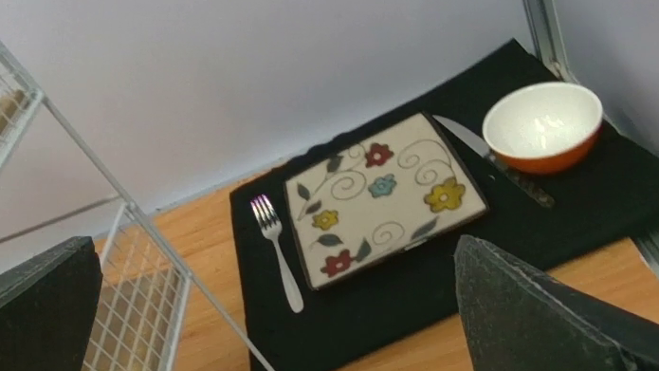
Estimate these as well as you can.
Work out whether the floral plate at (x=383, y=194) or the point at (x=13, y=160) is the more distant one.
The more distant is the point at (x=13, y=160).
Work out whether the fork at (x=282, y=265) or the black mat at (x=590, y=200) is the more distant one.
The more distant is the fork.
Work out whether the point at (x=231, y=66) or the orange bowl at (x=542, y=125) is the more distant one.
The more distant is the point at (x=231, y=66).
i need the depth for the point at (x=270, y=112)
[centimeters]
Looks like 88.5 centimeters.
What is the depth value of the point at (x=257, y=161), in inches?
Estimated at 36.8 inches.
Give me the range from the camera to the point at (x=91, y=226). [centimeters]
Maybe 98.5 centimeters.
